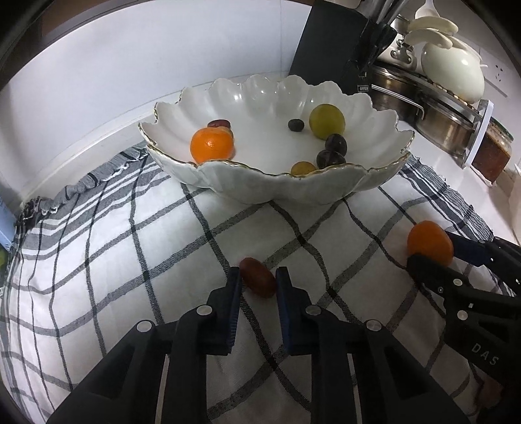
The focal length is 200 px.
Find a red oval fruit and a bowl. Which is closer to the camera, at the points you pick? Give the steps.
Red oval fruit: pixel (257, 277), depth ≈ 11.7 cm
Bowl: pixel (259, 106), depth ≈ 27.0 cm
Compare the depths: 11.7 < 27.0
Answer: red oval fruit
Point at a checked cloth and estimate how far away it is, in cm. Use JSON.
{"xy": [136, 246], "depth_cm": 14.7}
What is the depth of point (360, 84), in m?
0.24
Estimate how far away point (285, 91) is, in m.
0.27
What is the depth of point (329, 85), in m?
0.24
